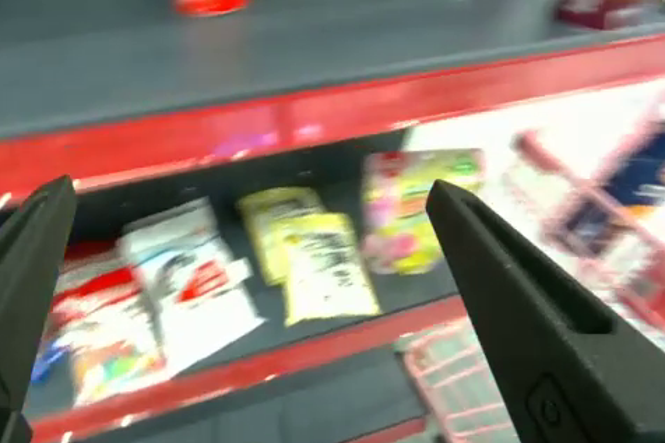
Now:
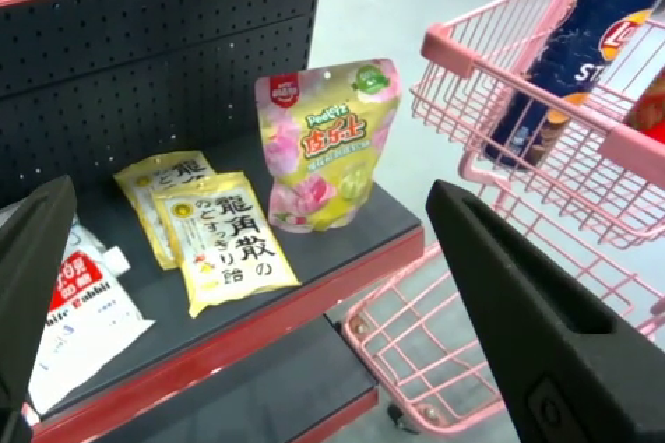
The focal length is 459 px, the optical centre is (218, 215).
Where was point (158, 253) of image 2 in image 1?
[264, 271]
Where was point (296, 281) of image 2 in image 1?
[377, 311]
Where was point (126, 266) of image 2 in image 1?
[249, 274]
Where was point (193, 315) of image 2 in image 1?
[288, 325]
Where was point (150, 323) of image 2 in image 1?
[263, 321]
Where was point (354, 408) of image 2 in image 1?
[400, 430]
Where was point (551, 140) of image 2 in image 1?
[610, 238]
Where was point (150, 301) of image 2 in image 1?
[264, 303]
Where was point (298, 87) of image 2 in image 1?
[402, 163]
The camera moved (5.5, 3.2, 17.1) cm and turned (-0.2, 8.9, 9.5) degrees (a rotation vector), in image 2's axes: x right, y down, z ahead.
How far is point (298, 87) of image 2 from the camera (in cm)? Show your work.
Same point in image 1: (402, 163)
Lens distortion: small
With the camera's turn undone = (402, 163) rotated by (0.2, -8.9, -9.5) degrees = (313, 141)
Parallax in y = 141 - 87 = 54 px
Pixels from centre = 141 - 215 = -74 px
Depth = (focal length * move down - pixels from centre * move ahead) / parallax = (459 * 3.2 - (-74) * 17.1) / 54 = (1468.8 - (-1265.4)) / 54 = 2734.2 / 54 = 50.6 cm
